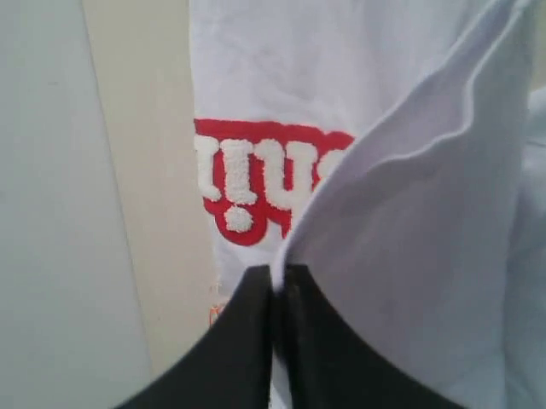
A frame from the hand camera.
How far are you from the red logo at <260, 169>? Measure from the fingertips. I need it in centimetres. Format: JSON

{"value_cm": 15.5}

